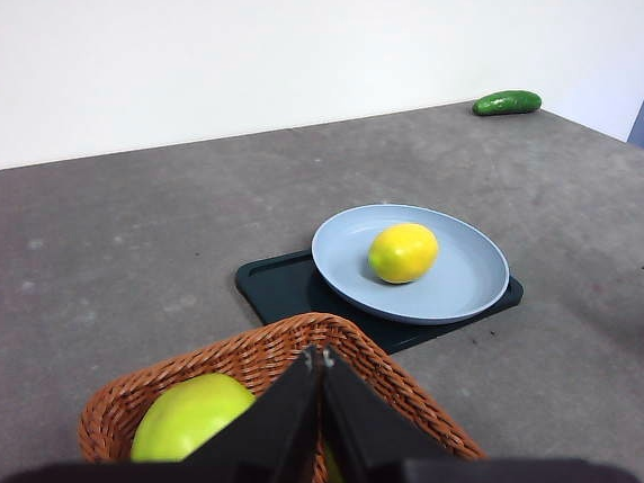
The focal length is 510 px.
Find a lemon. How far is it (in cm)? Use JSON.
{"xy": [403, 253], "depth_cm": 49.3}
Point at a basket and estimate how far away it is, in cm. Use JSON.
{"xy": [367, 366], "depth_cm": 36.5}
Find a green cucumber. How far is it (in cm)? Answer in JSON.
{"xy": [508, 101], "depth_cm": 100.0}
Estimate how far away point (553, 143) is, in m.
0.916
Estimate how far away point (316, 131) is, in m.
0.877
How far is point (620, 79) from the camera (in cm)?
126.8
